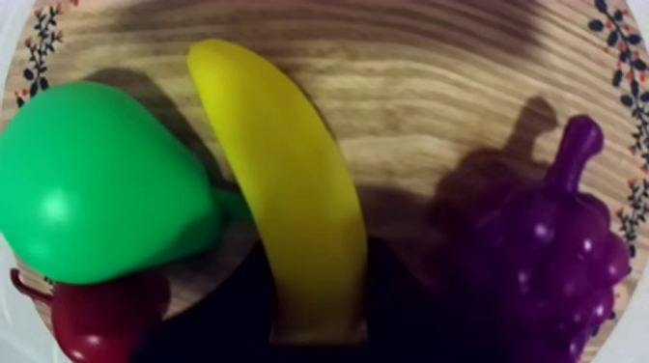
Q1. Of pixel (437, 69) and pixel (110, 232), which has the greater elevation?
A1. pixel (110, 232)

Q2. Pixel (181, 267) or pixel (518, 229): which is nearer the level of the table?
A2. pixel (181, 267)

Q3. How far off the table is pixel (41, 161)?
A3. 51 millimeters

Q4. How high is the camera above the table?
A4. 126 millimeters

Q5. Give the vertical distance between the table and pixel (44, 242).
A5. 54 millimeters

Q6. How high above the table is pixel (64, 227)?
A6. 52 millimeters

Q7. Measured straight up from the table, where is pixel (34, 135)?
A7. 49 millimeters

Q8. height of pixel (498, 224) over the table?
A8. 34 millimeters

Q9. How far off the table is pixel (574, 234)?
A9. 46 millimeters

